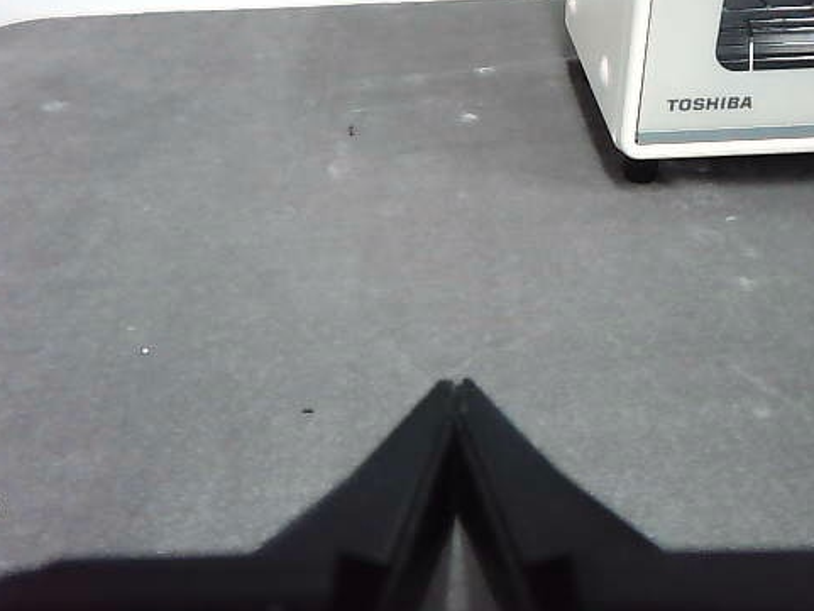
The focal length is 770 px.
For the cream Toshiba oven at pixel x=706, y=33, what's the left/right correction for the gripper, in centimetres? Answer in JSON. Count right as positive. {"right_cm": 11.7}
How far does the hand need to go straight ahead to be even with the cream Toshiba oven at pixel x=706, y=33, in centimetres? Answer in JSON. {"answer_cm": 26.9}
